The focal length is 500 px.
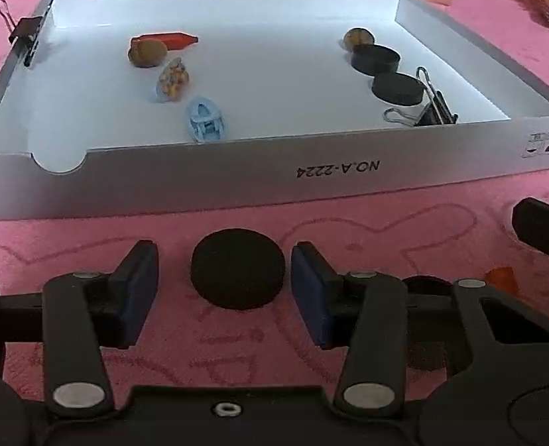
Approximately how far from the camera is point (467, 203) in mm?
226

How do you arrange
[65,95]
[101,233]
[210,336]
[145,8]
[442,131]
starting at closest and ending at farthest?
[210,336] < [101,233] < [442,131] < [65,95] < [145,8]

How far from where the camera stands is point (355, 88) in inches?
11.89

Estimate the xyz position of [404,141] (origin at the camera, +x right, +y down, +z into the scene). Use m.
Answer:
(0.056, -0.034, 0.206)

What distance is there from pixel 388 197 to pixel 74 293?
16.3cm

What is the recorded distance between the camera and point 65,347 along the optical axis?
0.073 metres

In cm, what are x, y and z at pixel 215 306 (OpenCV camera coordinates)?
(-2.0, 2.9, 17.0)

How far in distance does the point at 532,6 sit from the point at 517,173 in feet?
1.537

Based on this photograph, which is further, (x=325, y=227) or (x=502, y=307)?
(x=325, y=227)

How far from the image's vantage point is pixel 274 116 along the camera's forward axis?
26.6 centimetres

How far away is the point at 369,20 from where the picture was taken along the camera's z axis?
0.400m

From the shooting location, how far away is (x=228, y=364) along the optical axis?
0.154 meters

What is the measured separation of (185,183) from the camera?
0.627ft

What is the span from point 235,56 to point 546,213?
222 millimetres

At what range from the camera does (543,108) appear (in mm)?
265

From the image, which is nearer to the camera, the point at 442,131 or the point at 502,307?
the point at 502,307

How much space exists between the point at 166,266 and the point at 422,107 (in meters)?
0.192

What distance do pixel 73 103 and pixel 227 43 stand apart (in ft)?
0.419

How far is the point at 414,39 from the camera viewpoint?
1.242 feet

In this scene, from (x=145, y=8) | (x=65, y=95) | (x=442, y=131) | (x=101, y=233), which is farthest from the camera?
(x=145, y=8)

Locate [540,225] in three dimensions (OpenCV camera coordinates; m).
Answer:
(0.113, 0.006, 0.189)

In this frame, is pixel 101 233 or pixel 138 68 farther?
pixel 138 68

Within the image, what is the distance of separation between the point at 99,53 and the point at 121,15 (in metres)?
0.063
